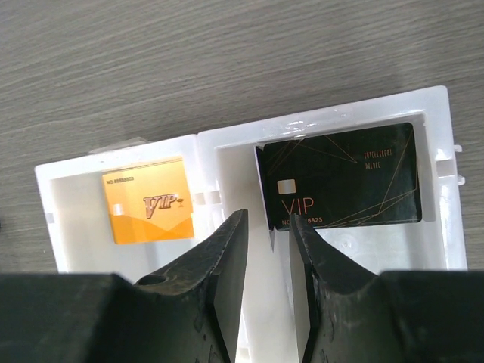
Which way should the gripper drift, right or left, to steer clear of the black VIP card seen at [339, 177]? left
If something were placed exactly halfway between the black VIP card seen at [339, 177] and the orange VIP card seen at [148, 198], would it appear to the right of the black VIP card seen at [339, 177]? no
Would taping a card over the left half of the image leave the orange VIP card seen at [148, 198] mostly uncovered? no
